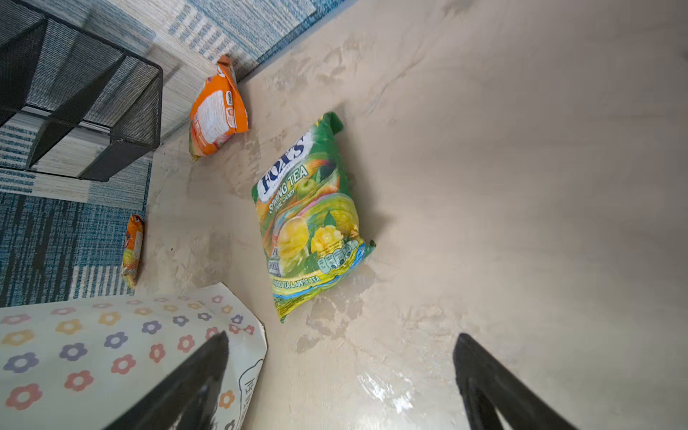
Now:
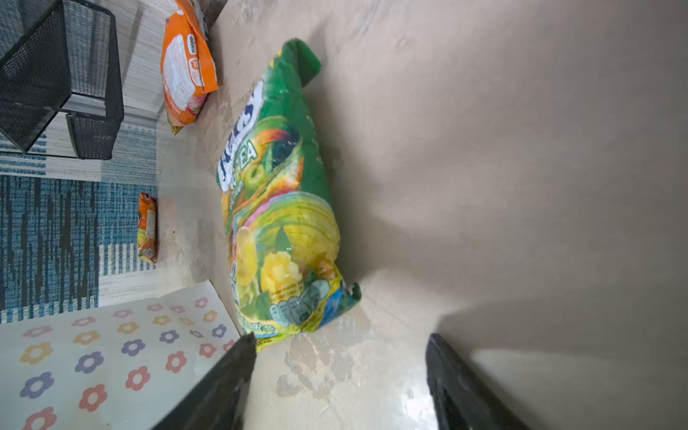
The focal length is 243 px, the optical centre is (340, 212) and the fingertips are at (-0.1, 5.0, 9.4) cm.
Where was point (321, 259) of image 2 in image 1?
[352, 229]
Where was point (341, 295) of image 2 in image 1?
[364, 246]
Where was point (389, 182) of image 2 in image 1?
[386, 191]
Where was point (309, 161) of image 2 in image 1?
[342, 178]
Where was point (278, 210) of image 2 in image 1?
[325, 203]
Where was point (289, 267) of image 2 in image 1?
[334, 233]
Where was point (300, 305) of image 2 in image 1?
[341, 253]
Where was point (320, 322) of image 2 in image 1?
[351, 264]
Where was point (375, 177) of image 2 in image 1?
[377, 189]
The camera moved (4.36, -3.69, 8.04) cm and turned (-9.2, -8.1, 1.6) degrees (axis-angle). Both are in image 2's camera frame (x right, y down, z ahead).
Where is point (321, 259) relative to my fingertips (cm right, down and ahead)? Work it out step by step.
In image 1: (352, 229)
Lens distortion: small
With the camera's turn undone = (352, 229) rotated by (9.2, 8.1, -1.6) degrees = (387, 189)
Shift in y = 189 - 259 = -70 px
Pixels from centre = 189 - 212 = -23 px
Depth = (focal length * move down - pixels from centre * move ahead) / shift = (243 * (-3.69) - (-23) * 8.04) / (-70) = (-896.67 - (-184.92)) / (-70) = -711.75 / (-70) = 10.2 cm
Right of the camera = (x - centre x) * depth / focal length = (321 - 340) * 10.2 / 243 = -0.8 cm
Down from the camera = (y - centre y) * depth / focal length = (259 - 212) * 10.2 / 243 = 2.0 cm
From the fingertips = (right, down, depth) - fingertips = (-0.8, 2.0, 10.2) - (-0.1, 5.0, 9.4) = (-0.7, -3.0, 0.8) cm
Would the fingertips close on that exact spot? no
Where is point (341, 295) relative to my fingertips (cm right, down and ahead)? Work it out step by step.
In image 1: (364, 246)
Lens distortion: small
With the camera's turn undone = (364, 246) rotated by (9.2, 8.1, -1.6) degrees = (400, 206)
Shift in y = 206 - 295 = -89 px
Pixels from centre = 206 - 212 = -6 px
Depth = (focal length * move down - pixels from centre * move ahead) / shift = (243 * (-3.69) - (-6) * 8.04) / (-89) = (-896.67 - (-48.24)) / (-89) = -848.43 / (-89) = 9.5 cm
Right of the camera ≈ 0.0 cm
Down from the camera ≈ 3.0 cm
From the fingertips = (right, down, depth) - fingertips = (0.0, 3.0, 9.5) - (-0.1, 5.0, 9.4) = (0.1, -2.0, 0.1) cm
Would the fingertips close on that exact spot? maybe
